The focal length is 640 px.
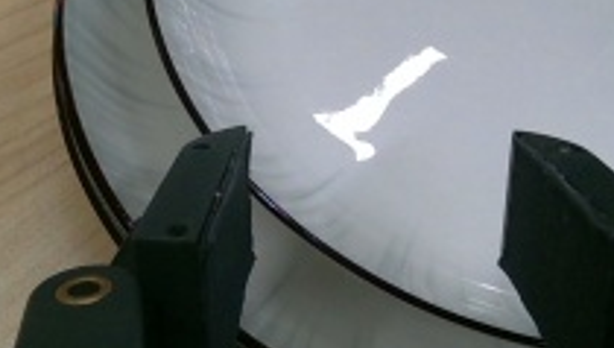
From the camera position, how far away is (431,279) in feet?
0.453

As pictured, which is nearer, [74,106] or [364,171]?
[74,106]

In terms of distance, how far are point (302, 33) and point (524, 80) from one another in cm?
6.5

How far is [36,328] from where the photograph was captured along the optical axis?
6.3cm

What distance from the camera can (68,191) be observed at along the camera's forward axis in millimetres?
150

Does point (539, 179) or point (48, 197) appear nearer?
point (539, 179)

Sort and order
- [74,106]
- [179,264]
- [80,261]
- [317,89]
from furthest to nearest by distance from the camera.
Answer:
[317,89], [80,261], [74,106], [179,264]

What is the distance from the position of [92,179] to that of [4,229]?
46mm

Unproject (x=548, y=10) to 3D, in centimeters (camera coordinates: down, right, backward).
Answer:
(-4.9, 7.3, -18.7)

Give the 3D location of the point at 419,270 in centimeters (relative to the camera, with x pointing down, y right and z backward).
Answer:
(2.1, 2.5, -14.3)

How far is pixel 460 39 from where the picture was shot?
0.591 ft

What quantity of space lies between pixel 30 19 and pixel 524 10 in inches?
5.56

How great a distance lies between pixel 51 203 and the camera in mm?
147

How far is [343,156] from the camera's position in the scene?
0.511 feet

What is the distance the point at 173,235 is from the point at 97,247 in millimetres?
80

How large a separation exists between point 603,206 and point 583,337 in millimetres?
16

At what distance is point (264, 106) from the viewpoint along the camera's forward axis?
0.511 ft

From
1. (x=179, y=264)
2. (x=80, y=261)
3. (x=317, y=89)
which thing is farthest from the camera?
(x=317, y=89)

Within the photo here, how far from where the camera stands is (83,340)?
2.41 inches

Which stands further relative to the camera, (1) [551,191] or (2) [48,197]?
(2) [48,197]

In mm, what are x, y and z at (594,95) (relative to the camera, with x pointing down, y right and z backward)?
(-23, 82, -178)

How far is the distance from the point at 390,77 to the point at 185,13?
0.185 ft

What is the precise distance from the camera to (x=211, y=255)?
7.3 centimetres
